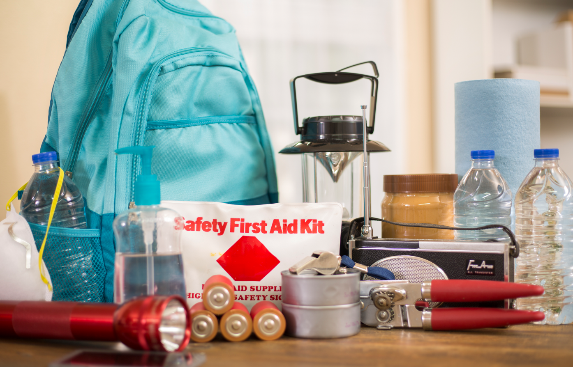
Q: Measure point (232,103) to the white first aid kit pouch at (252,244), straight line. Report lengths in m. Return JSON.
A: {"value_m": 0.226}
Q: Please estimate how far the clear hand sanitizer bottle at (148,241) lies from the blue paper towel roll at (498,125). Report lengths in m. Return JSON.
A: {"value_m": 0.436}
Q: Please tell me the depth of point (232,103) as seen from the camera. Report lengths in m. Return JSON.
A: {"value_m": 0.823}
